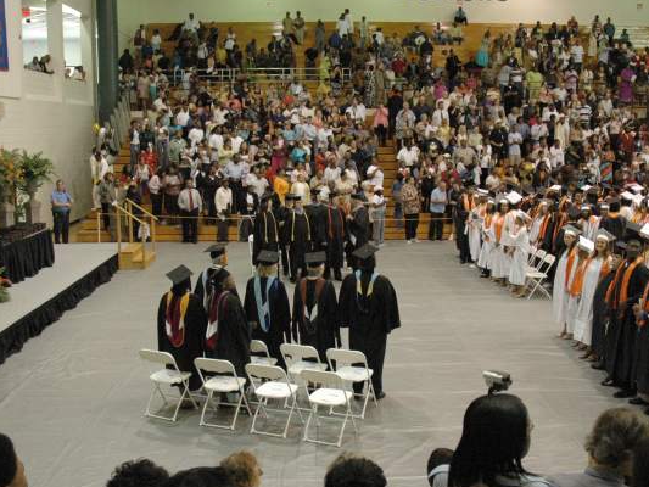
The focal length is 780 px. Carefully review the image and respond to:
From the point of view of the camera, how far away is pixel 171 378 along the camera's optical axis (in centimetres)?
778

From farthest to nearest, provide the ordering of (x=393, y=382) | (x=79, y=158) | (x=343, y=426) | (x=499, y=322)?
(x=79, y=158), (x=499, y=322), (x=393, y=382), (x=343, y=426)

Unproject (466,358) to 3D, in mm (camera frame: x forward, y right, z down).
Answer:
(9791, 1794, 1450)

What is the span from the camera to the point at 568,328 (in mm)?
10646

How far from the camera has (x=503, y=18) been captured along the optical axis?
31.3 m

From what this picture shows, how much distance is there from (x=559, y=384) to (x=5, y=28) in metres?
14.1

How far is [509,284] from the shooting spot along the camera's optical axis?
1419 centimetres

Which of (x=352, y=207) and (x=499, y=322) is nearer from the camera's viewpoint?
(x=499, y=322)

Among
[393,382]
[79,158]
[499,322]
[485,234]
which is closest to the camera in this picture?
[393,382]

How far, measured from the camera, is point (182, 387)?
8.55 metres

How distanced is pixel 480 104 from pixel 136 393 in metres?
18.8

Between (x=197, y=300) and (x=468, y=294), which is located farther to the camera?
(x=468, y=294)

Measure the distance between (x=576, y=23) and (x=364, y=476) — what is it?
3032 cm

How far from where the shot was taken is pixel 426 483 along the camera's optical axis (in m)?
6.34

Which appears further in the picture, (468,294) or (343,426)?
(468,294)

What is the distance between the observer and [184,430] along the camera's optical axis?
7.59 meters

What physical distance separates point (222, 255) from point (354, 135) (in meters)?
13.4

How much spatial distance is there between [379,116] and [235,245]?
7.47 meters

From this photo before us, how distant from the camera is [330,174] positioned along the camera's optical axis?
19417 mm

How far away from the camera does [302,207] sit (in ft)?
48.9

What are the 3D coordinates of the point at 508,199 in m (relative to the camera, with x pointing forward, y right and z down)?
(14.76, 3.48, -0.84)

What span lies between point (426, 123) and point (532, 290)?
1047 centimetres

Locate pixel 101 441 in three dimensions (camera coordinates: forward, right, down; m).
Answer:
(7.30, -2.09, 1.86)
